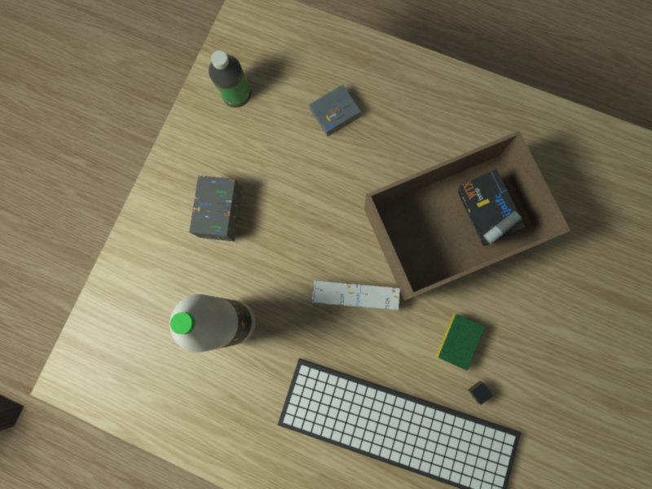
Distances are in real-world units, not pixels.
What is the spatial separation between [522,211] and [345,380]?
0.48 meters

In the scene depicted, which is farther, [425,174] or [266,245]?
[266,245]

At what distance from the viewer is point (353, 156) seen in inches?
40.31

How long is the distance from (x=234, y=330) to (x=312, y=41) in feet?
2.12

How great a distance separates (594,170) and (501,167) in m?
0.18

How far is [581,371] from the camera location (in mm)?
938

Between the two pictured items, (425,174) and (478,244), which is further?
(478,244)

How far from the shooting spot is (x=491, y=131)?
1018 millimetres

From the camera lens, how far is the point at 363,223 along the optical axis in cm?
100.1

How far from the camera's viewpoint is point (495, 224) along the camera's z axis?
912 millimetres

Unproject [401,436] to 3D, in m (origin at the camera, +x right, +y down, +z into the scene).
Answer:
(0.140, 0.356, 0.919)

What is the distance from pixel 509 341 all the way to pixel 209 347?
569 mm

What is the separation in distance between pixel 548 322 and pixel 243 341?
59.0 cm

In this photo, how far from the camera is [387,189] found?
89.0cm

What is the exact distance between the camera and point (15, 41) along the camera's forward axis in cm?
188.8

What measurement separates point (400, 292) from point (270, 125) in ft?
1.45

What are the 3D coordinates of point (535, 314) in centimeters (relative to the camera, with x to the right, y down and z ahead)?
(40.5, 13.5, 95.8)

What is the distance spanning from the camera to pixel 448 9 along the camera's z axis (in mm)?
1823

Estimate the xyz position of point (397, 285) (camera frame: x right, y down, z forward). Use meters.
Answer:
(0.141, 0.081, 0.979)

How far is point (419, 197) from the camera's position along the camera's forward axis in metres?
1.00
